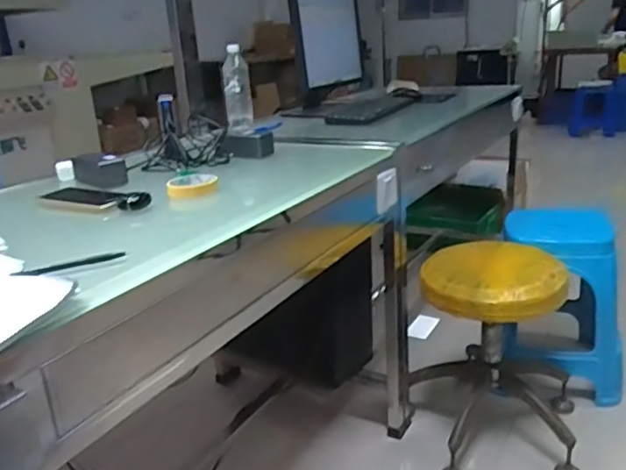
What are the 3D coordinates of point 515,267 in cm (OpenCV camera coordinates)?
(43.4, 7.0, 122.8)

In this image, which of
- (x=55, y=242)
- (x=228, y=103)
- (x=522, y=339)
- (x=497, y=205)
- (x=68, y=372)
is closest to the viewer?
(x=68, y=372)

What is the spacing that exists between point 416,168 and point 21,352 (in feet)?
3.19

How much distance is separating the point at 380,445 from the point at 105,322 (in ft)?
3.06

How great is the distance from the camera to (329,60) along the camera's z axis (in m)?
1.60

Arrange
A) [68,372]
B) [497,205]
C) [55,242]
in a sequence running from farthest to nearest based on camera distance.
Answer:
1. [497,205]
2. [55,242]
3. [68,372]

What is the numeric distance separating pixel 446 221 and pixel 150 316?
1927 mm

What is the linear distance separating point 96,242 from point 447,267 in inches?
29.28

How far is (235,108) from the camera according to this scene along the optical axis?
58.62 inches

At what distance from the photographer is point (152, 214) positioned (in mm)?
903

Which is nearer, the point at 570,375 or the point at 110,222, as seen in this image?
the point at 110,222

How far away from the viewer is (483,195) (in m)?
2.32

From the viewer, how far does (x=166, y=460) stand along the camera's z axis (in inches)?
58.65

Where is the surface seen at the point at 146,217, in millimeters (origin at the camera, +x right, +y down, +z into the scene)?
(-259, -28, 897)

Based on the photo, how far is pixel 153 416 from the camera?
1.48 metres

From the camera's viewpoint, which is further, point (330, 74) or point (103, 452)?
point (330, 74)

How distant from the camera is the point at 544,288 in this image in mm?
1177

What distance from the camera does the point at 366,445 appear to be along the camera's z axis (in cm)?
135.4

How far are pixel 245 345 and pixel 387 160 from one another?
0.76 meters

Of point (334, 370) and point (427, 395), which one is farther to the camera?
point (427, 395)

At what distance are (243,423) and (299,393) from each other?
0.491ft

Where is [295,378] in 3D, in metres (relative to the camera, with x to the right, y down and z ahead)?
(-0.041, 0.342, 1.369)

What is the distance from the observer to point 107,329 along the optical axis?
0.60 m
